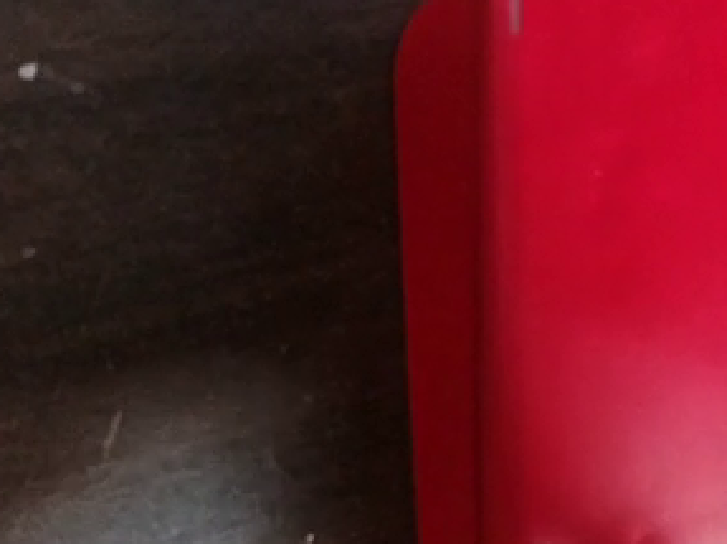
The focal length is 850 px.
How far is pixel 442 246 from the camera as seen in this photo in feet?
0.477

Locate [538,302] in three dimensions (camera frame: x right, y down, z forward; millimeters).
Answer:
(19, 3, 90)

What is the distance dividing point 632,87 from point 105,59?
0.082 meters

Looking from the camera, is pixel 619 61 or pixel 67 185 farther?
pixel 67 185

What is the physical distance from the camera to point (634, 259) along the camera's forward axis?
89mm

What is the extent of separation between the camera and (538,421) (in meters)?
0.091

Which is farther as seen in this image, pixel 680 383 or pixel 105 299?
pixel 105 299

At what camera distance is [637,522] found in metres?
0.092

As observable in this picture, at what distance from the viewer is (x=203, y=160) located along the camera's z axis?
0.444ft

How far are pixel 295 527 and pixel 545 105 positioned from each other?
90 millimetres

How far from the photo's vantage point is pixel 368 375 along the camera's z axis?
14.9 cm

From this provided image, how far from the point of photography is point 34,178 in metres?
0.125

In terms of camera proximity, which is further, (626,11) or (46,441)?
(46,441)

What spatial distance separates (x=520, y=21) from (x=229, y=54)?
6.4 centimetres

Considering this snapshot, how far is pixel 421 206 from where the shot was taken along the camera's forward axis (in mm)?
147

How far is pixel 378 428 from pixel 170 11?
0.261ft

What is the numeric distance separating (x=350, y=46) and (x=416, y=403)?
64 mm

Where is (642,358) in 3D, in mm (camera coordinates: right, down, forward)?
(31, 10, 90)

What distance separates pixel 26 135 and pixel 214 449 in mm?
58

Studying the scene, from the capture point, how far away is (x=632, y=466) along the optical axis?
0.091m

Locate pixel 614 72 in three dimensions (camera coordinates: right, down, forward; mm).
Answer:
(26, -21, 87)
